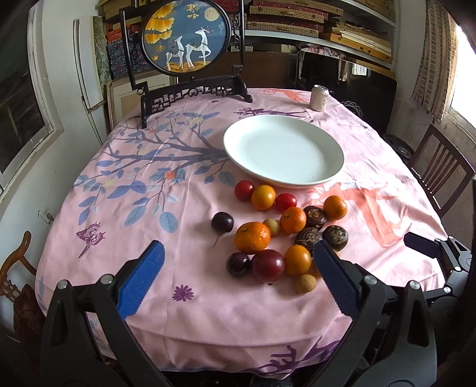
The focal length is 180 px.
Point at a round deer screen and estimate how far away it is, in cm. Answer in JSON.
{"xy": [186, 36], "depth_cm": 41.0}
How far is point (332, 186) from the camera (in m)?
0.314
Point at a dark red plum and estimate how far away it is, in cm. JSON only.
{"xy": [268, 265], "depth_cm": 18.4}
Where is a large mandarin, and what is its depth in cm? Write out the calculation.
Pixel: (253, 237)
Edge pixels: (234, 242), (270, 231)
Span in pixels = sqrt((270 - 234)^2 + (242 - 231)^2) = 38 px
Actual span ≈ 4.6 cm
Distance from the camera = focal length * actual span / span in pixels = 180 * 4.6 / 38 = 21.8 cm
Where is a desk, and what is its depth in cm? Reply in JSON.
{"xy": [148, 208], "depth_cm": 27.7}
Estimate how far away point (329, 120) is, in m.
0.491
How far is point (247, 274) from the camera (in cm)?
20.6
